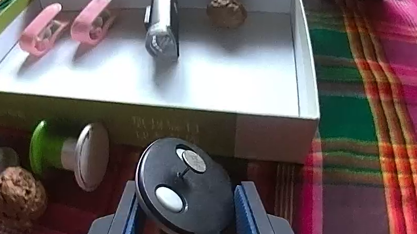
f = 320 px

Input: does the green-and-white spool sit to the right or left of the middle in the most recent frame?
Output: Left
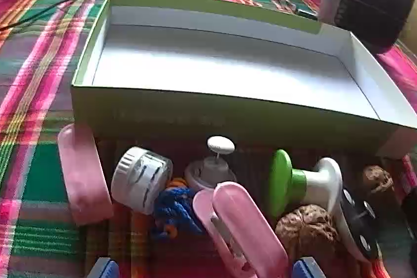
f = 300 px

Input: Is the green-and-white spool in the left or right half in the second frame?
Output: Right
